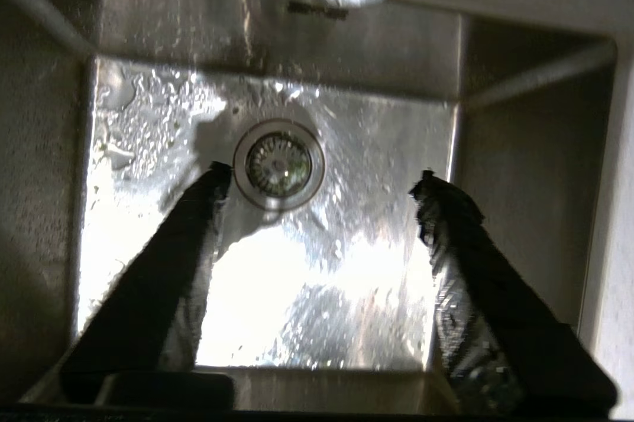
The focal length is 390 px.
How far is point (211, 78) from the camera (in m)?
0.483
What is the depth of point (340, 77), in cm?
46.4
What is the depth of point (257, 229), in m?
0.510
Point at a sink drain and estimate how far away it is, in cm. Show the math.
Position in the image: (278, 164)
Opposite edges: (270, 120), (287, 208)
Size in the image = sqrt((287 - 270)^2 + (208 - 120)^2) = 90 px
Actual size ≈ 11.5 cm
Depth = focal length * actual size / size in the image = 390 * 11.5 / 90 = 49.8 cm
